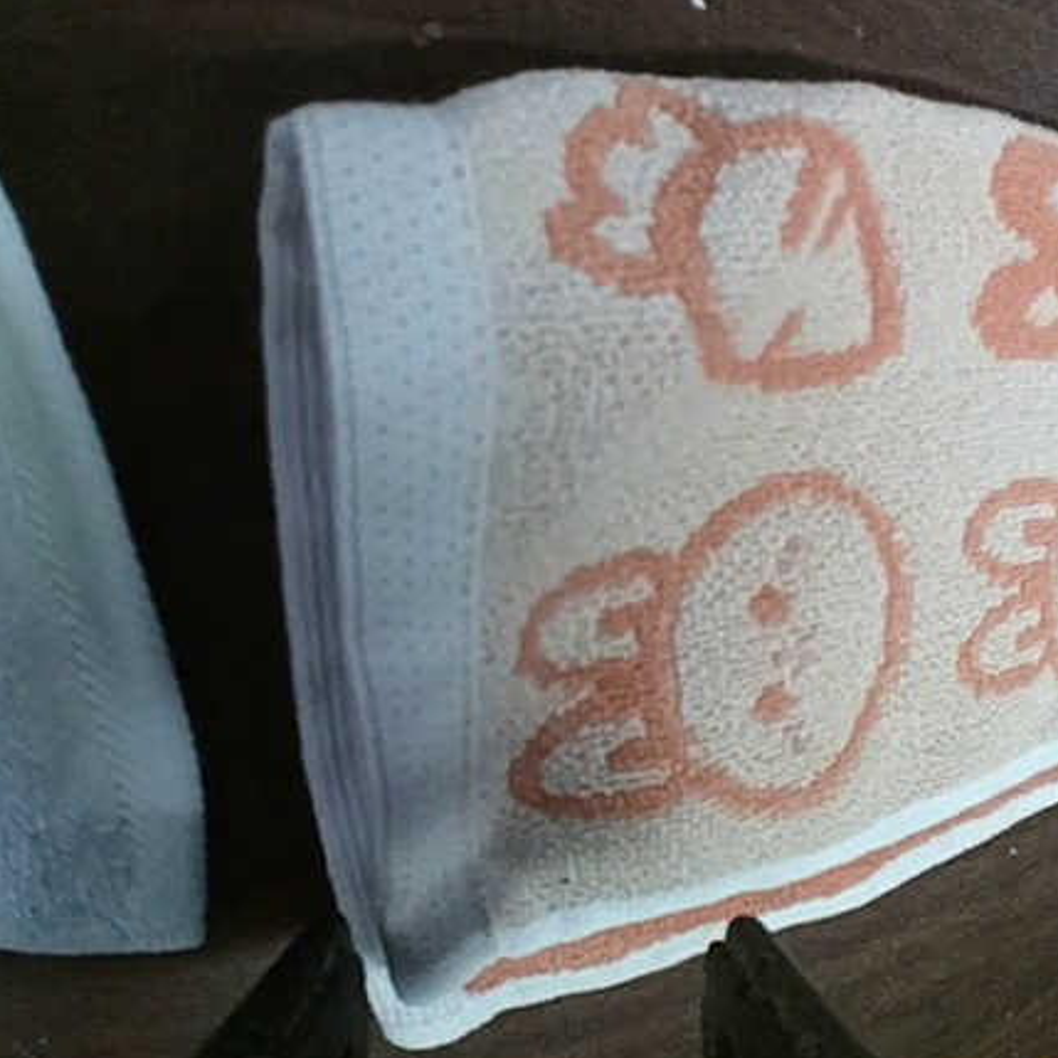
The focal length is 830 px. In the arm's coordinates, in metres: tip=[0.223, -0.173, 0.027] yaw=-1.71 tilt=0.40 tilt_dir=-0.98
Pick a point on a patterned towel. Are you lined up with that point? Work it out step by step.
Patterned towel: at (783, 464)
Where the gripper would land: (506, 902)
Error right in the image: about 0.038 m
Error up in the image: about 0.059 m
Image right, in the arm's axes = (cos(yaw), sin(yaw)) = (cos(-1.71), sin(-1.71)) = (-0.139, -0.990)
Image up, in the arm's axes = (-sin(yaw), cos(yaw)) = (0.990, -0.139)
Move = error right * image right + error up * image up = 0.038 * (-0.139, -0.990) + 0.059 * (0.990, -0.139) = (0.053, -0.046) m
Target = tip + move = (0.223, -0.173) + (0.053, -0.046) = (0.276, -0.219) m
Distance to move = sqrt(0.053^2 + (-0.046)^2) = 0.070 m
Lined up (within 0.02 m)? 0.070 >= 0.02, so no
